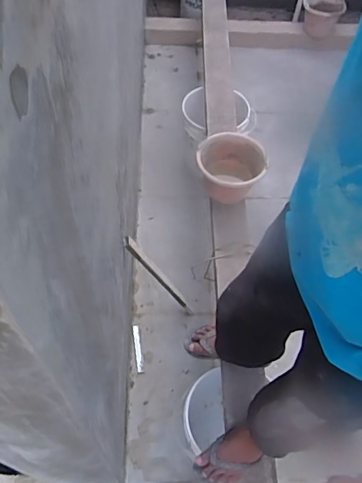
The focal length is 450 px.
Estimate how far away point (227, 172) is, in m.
1.420
